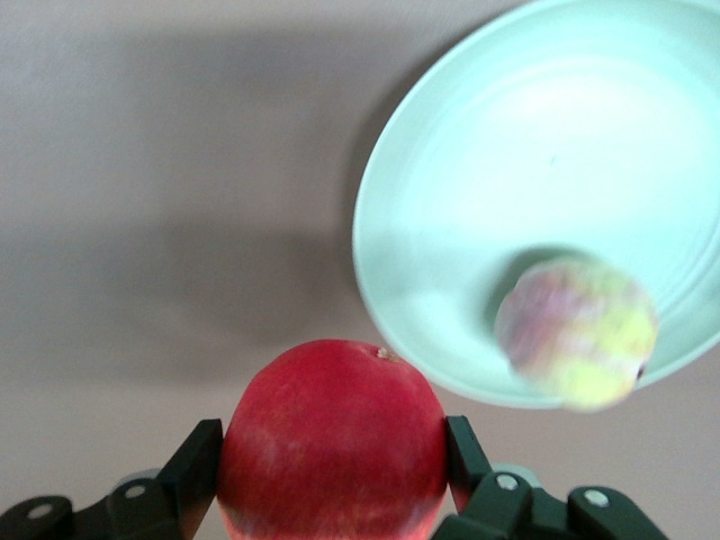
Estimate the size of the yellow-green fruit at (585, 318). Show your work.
True span ≈ 7.0 cm
Edges: (538, 388), (617, 272)
Span in the image = √((617 - 538)² + (388 - 272)²) = 140 px
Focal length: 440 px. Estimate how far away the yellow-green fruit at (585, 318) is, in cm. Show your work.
Depth = focal length · true span / span in the image = 440 · 7.0 / 140 = 22.0 cm
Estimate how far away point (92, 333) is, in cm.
29.7
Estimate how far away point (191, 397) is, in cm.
32.0
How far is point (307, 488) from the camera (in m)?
0.11
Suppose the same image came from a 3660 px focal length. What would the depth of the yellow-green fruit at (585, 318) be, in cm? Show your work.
Depth = focal length · true span / span in the image = 3660 · 7.0 / 140 = 183.0 cm
